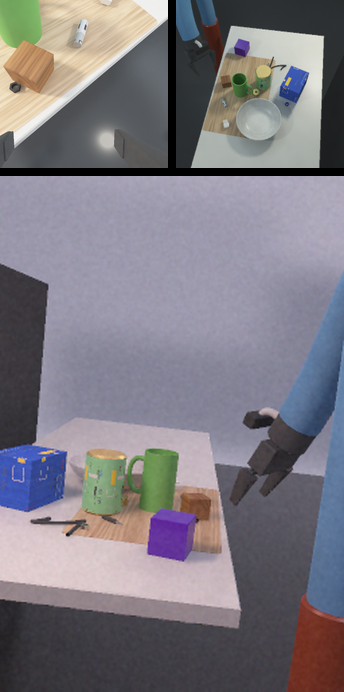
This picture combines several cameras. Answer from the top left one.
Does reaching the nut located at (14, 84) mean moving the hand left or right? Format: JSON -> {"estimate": "left"}
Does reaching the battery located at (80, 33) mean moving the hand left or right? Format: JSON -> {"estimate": "right"}
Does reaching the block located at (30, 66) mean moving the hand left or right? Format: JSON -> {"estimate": "left"}
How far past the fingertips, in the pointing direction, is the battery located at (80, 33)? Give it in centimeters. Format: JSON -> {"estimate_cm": 11.2}
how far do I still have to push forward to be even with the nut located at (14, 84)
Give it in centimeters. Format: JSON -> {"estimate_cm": 7.6}
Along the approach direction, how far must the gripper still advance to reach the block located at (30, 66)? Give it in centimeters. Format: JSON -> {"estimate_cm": 4.7}
